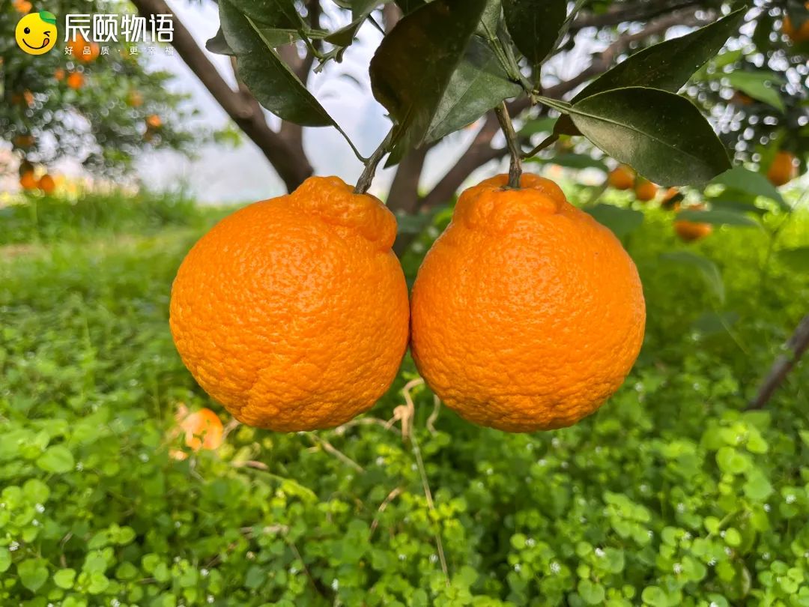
From the camera, how far is the glossy leaf at (x=661, y=64) (mm)? Roughly is fine. Spell it out.
Answer: two hundred fifty-two millimetres
Can you tell if the fruit stem at (x=511, y=145) is closer to the camera than the point at (x=412, y=49)? Return a boolean.
Answer: false
i need the depth for the orange citrus fruit at (x=525, y=310)
I need it in mm. Roughly is fine. Spell it out.
Answer: two hundred sixty-two millimetres
